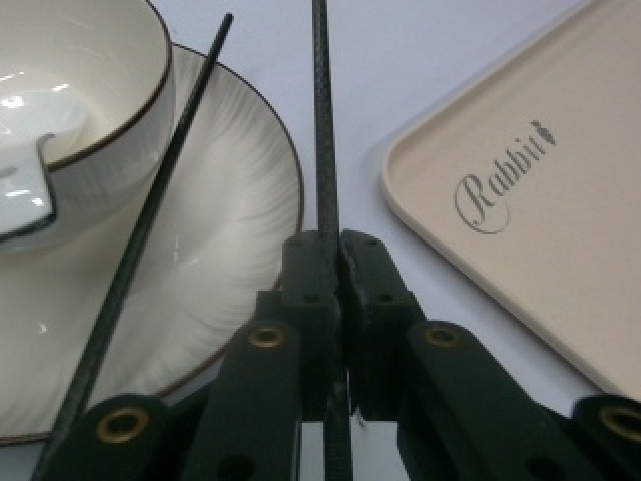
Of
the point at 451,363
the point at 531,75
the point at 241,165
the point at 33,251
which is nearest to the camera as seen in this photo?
the point at 451,363

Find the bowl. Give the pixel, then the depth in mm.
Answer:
(105, 91), 169 mm

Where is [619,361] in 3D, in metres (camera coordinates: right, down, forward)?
(0.128, 0.052, 0.195)

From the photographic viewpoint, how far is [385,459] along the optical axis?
15.5 centimetres

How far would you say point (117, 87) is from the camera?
16.6cm

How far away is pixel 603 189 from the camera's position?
25.2 centimetres

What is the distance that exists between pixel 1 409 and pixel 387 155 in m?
0.185

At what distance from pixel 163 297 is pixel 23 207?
0.084 metres

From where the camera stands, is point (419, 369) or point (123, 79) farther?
point (123, 79)

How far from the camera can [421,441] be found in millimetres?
66

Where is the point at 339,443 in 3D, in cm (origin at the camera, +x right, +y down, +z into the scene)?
(0.3, 3.6, 7.7)

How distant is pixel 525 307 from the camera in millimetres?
192

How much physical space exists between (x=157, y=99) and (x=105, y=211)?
0.129ft

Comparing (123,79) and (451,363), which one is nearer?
(451,363)

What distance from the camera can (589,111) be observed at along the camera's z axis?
28.8 centimetres

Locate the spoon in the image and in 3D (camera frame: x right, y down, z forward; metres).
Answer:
(11,185), at (-0.066, -0.012, 0.087)

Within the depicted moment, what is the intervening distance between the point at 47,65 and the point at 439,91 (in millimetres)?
213

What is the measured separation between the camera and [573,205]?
240 millimetres

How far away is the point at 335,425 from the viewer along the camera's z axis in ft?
0.256
